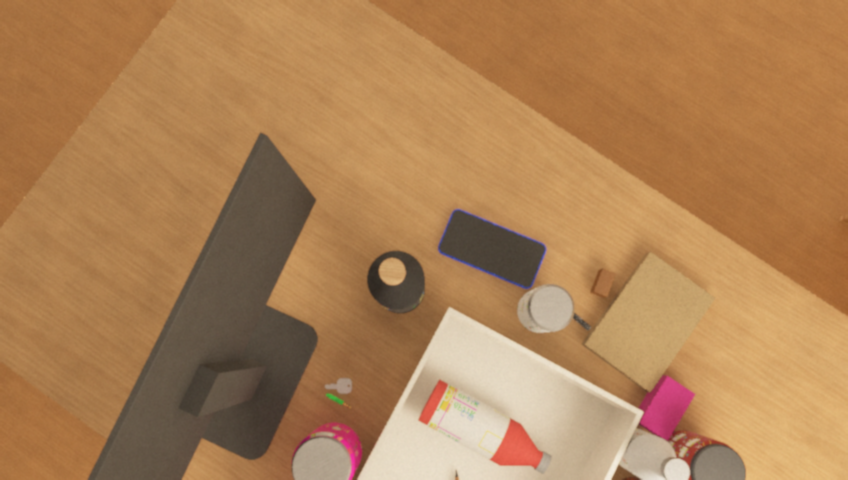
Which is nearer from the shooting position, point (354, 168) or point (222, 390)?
point (222, 390)

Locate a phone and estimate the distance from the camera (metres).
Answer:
(492, 248), 1.164 metres

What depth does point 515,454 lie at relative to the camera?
1.066 m

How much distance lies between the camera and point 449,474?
1.123 meters

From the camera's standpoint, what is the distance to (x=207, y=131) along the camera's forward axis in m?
1.198

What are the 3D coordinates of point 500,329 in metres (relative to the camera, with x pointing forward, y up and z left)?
(1.155, -0.138, -0.118)

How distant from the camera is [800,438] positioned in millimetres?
1133

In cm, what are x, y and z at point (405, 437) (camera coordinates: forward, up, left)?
(113.1, -29.8, 2.8)

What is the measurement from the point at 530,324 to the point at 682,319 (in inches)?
9.62

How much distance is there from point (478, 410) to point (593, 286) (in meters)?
0.263

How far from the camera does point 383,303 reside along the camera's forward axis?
97.0 cm

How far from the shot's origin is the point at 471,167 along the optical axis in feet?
3.903

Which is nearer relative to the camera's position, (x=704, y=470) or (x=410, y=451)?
(x=704, y=470)

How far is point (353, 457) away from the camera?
1.007m

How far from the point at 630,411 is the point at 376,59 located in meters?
0.667

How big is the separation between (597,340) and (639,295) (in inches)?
3.72

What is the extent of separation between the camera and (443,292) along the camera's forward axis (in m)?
1.163

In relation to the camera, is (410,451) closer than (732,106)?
Yes
